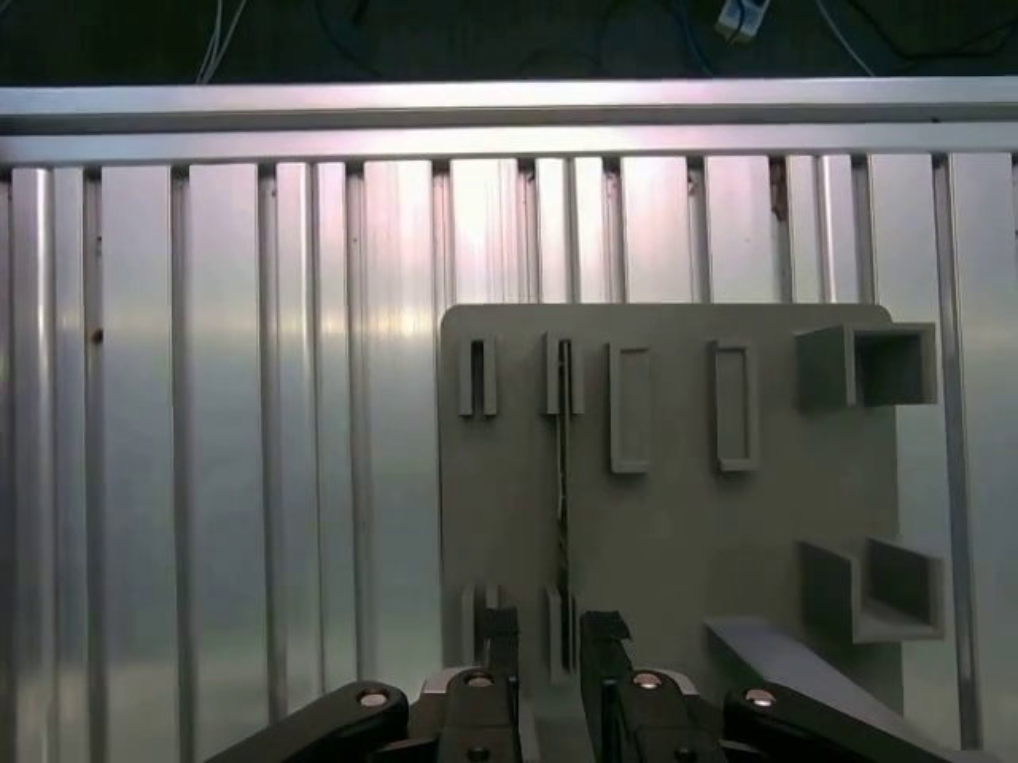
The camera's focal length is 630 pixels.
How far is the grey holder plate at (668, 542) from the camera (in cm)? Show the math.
Physical size ≈ 20.5 cm
Edge pixels: (442, 525), (896, 525)
Size in the image = 896 - 442 = 454 px
Distance = focal length · physical size / size in the image = 630 · 20.5 / 454 = 28.4 cm
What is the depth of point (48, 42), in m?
1.14
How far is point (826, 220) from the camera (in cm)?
29.7
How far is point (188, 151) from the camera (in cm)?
28.5
